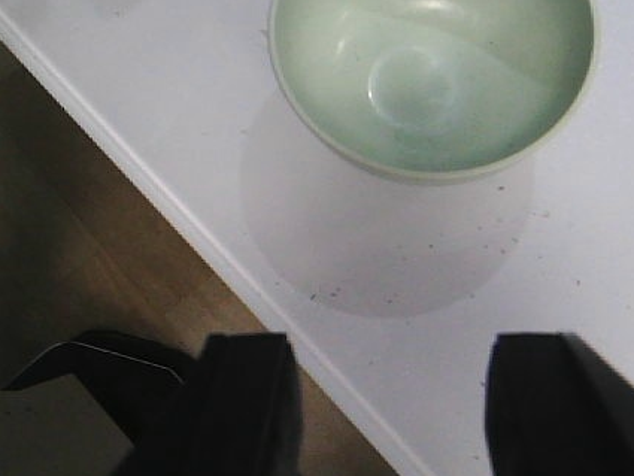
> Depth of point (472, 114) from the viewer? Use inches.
12.9
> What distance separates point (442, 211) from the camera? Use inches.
13.1
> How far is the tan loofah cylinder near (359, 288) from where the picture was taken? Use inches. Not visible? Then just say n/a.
n/a
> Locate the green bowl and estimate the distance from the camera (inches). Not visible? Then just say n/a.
(433, 30), 13.2 inches
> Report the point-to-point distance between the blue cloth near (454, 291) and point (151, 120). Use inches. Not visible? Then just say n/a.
n/a
